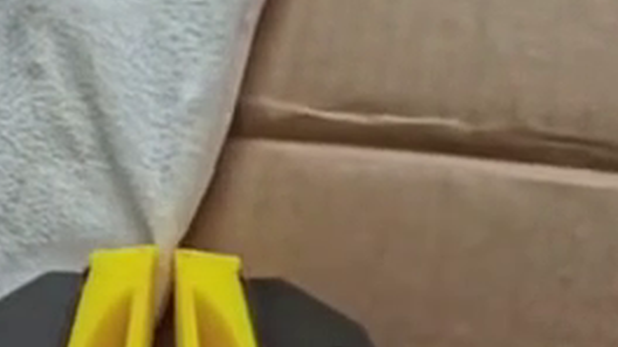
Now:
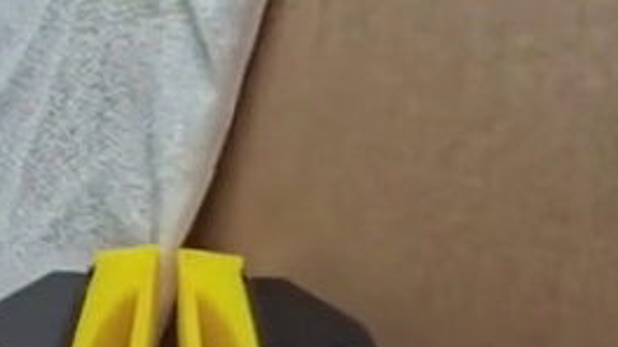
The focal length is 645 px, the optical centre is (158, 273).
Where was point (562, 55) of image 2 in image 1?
out of view
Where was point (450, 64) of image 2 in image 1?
[384, 328]
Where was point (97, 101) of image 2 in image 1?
out of view
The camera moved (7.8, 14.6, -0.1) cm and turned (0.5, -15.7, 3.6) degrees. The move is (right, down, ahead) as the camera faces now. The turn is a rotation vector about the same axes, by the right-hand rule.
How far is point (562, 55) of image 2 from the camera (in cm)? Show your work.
Same point in image 1: out of view, so can't triangulate
Depth by eye ≈ 28.4 cm
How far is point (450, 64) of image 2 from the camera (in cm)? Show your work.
Same point in image 1: (384, 328)
Lens distortion: too large to triangulate
Depth by eye ≈ 34.2 cm
